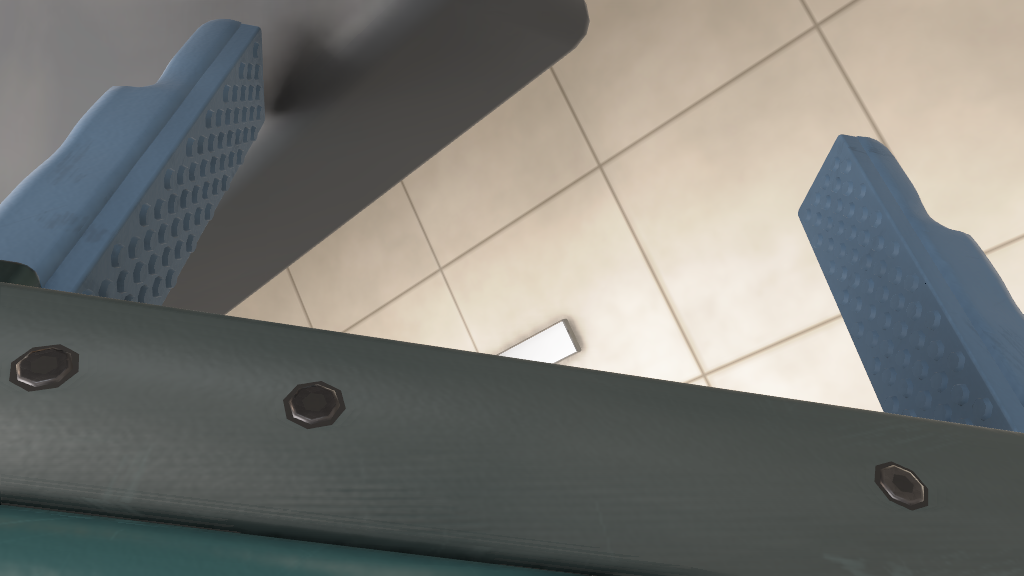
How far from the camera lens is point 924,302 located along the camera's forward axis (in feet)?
0.374

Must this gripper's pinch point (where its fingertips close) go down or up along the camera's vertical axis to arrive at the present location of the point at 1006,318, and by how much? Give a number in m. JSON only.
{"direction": "down", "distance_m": 0.036}

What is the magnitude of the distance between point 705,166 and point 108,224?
0.887m

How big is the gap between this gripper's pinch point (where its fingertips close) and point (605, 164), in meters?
0.857

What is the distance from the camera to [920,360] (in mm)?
112

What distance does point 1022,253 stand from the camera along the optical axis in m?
0.758

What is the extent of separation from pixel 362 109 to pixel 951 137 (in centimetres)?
80.2

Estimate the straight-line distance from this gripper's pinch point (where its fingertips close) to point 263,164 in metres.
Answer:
0.062

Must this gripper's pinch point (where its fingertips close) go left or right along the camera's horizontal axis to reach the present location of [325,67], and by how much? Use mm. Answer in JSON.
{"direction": "left", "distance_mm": 43}

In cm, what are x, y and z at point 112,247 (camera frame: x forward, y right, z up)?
(9.0, -4.8, 0.5)

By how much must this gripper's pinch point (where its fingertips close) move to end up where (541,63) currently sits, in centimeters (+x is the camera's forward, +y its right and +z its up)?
(2.3, -0.1, 1.9)

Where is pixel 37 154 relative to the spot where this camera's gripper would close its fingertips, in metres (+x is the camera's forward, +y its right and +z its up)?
(0.048, -0.132, 0.003)

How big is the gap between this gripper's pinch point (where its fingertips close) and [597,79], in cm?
87.5

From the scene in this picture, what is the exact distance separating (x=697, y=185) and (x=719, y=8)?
8.22 inches

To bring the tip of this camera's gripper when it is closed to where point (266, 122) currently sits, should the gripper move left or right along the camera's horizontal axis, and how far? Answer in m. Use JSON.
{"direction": "left", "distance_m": 0.057}

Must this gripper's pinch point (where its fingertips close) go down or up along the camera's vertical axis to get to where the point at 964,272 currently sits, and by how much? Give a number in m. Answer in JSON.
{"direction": "down", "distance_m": 0.030}

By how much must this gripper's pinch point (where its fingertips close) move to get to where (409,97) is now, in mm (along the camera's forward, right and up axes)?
(11, -29, 8)

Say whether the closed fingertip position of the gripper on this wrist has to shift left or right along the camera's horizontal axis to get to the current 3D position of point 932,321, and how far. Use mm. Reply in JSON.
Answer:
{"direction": "right", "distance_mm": 54}

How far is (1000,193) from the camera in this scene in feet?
2.506

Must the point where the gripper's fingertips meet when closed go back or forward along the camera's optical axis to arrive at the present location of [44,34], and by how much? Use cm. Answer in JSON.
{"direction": "forward", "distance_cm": 4.2}
